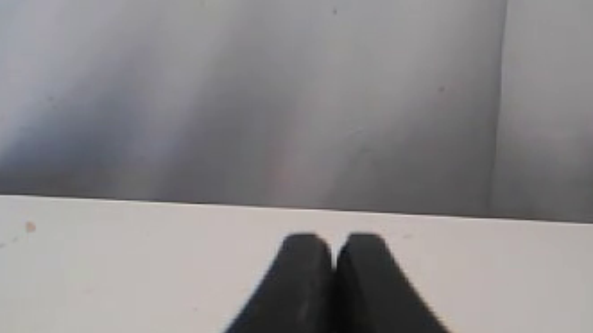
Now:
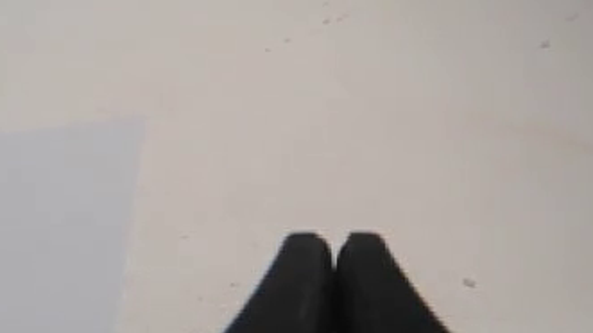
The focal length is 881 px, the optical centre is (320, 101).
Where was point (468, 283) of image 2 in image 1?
out of view
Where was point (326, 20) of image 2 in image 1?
out of view
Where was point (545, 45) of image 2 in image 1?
out of view
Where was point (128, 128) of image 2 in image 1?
out of view
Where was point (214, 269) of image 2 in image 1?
out of view
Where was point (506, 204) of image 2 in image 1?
out of view
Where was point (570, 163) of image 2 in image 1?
out of view
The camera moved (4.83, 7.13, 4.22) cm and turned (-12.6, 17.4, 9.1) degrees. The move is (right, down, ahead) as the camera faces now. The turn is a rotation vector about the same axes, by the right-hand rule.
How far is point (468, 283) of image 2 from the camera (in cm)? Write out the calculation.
Same point in image 1: out of view, so can't triangulate
Estimated depth ≈ 35.0 cm
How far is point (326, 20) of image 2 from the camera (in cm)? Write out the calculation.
Same point in image 1: out of view, so can't triangulate
Estimated depth ≈ 52.1 cm
